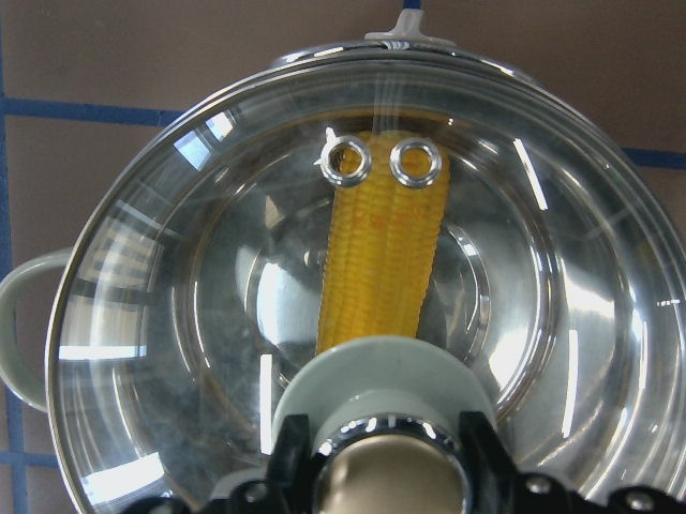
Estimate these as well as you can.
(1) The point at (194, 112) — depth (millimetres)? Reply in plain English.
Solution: The depth of the point at (194, 112) is 166 mm.
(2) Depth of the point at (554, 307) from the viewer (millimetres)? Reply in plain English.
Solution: Seen from the camera, the point at (554, 307) lies at a depth of 237 mm.
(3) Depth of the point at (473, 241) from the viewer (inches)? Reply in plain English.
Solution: The distance between the lens and the point at (473, 241) is 10.2 in.
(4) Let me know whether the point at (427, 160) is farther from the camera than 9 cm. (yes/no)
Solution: yes
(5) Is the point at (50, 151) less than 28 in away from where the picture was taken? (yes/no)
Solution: yes
